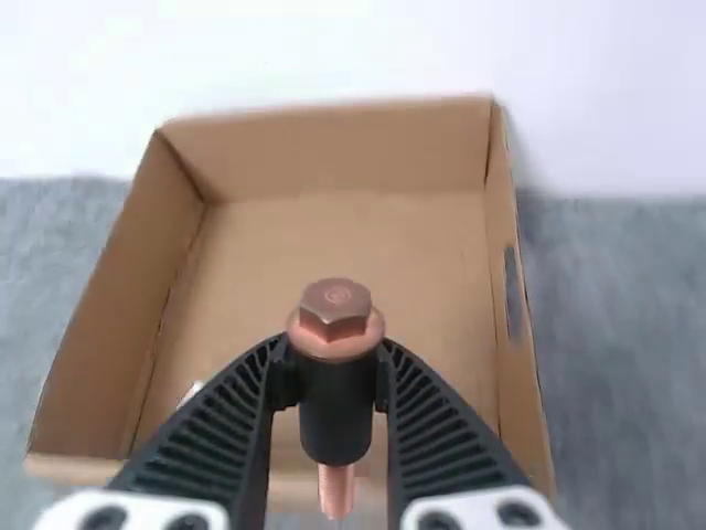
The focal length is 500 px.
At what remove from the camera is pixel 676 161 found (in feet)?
0.910

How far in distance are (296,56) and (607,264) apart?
20.7 centimetres

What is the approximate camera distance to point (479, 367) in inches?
10.12

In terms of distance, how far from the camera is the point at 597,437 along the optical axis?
0.765 ft

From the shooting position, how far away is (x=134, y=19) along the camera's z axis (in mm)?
258

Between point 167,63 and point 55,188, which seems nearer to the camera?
point 167,63

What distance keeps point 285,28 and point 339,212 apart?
0.377 feet

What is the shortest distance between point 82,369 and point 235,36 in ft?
0.590

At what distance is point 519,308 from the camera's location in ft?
0.727

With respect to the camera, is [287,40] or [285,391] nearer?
[285,391]

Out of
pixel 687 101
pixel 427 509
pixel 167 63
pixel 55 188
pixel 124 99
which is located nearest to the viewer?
pixel 427 509

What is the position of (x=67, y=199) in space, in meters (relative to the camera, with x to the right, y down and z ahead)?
(-0.223, -0.050, 0.377)

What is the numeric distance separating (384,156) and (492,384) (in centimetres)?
14.8

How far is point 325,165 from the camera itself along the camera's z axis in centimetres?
31.7

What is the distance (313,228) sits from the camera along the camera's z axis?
1.059 ft

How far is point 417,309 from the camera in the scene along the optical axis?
0.281 meters

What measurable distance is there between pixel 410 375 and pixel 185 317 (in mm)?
219

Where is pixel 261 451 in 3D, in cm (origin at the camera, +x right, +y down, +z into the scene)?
(-1.9, 3.5, 9.5)

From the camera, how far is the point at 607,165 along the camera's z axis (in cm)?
28.7

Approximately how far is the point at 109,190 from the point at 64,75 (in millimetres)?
100

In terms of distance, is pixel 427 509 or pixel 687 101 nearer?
pixel 427 509

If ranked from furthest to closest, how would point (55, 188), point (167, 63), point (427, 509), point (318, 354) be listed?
1. point (55, 188)
2. point (167, 63)
3. point (318, 354)
4. point (427, 509)

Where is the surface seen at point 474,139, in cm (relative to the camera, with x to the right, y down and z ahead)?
(6.4, -7.3, 28.8)
